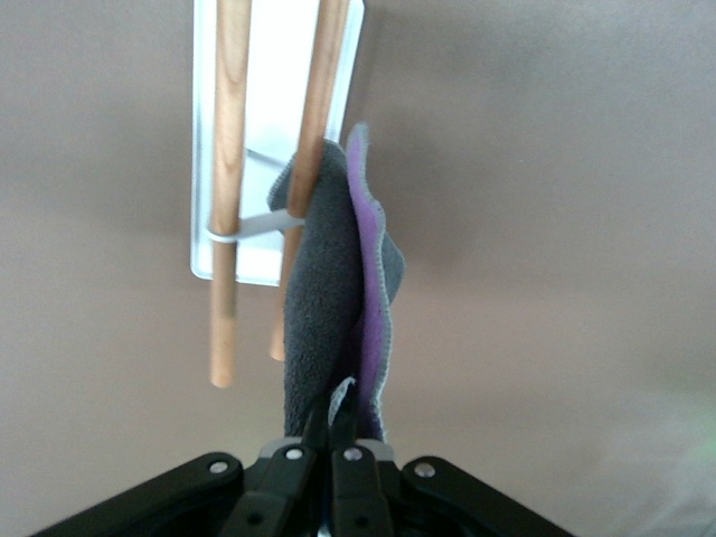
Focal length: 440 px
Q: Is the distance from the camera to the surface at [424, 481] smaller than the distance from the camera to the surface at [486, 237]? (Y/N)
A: Y
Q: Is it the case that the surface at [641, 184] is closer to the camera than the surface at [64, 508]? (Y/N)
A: Y
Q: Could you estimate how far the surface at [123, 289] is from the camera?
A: 393 mm, roughly.
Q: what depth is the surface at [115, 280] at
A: I'd estimate 387 mm.
